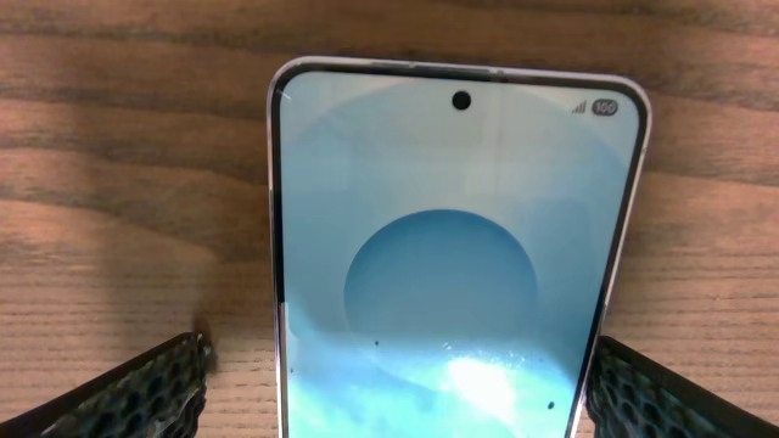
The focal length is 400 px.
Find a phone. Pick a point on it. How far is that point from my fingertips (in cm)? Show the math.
Where the fingertips would meet: pixel (388, 359), depth ≈ 9.5 cm
Phone: pixel (455, 169), depth ≈ 7.6 cm
Forward = object depth - fingertip depth = 7.6 - 9.5 = -1.9 cm
Right of the fingertips ≈ 1.3 cm
Down from the fingertips ≈ -4.3 cm
Straight-line distance = √(forward² + right² + down²) = √((-1.9)² + 1.3² + (-4.3)²) = 4.9 cm
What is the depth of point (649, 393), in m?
0.07
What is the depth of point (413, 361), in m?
0.09
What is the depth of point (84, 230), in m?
0.09
